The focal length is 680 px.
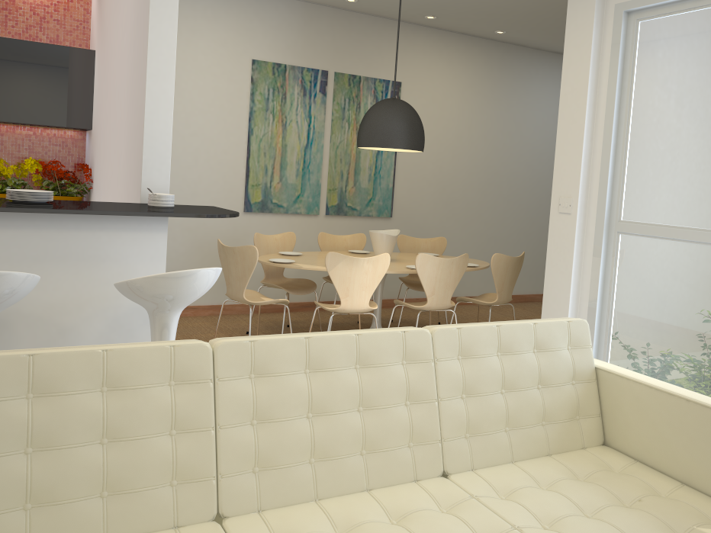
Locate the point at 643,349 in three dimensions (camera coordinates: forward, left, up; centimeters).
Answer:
(433, -184, -53)

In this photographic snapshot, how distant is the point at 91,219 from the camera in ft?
10.3

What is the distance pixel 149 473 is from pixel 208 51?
5205mm

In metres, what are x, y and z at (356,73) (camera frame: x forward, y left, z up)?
(7.08, -0.01, 2.06)

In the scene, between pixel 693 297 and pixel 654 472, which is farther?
pixel 693 297

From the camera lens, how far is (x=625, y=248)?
14.6 feet

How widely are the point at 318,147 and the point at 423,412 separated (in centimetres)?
500

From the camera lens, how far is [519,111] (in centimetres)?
821

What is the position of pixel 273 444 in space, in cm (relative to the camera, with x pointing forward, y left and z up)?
(206, 24, -53)

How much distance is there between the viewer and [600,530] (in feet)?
6.72

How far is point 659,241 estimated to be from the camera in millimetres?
4206

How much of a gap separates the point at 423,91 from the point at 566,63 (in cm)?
301

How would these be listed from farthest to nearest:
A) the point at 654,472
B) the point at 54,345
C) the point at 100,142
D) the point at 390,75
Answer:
1. the point at 390,75
2. the point at 100,142
3. the point at 54,345
4. the point at 654,472

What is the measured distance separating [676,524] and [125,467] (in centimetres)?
165

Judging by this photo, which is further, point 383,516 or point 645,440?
point 645,440

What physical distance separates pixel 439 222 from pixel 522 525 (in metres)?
5.98

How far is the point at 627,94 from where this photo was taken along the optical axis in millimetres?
4373

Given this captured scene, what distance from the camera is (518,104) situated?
8186 millimetres

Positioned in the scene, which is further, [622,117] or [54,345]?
[622,117]

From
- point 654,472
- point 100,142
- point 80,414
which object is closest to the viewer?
point 80,414

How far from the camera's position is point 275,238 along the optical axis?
6194mm

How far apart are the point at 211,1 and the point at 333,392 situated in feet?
16.9

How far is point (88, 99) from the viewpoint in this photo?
5.57m
